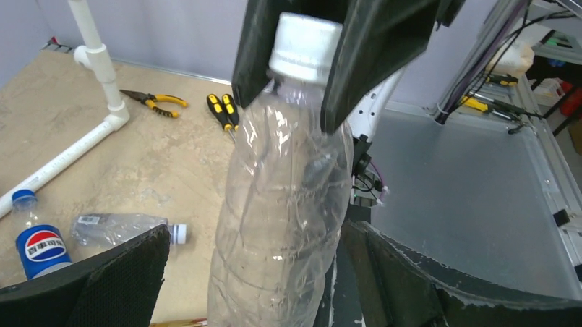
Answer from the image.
Does reaching the white cap near column 308, row 35 mean moving the hand left or right?
Answer: right
hmm, the bottle near column 289, row 179... left of my hand or right?
Answer: right
fingertips to the white cap near column 308, row 35, forward component along the tool axis only, in centimeters? Roughly is fine. Leave out the unit.
Answer: 3
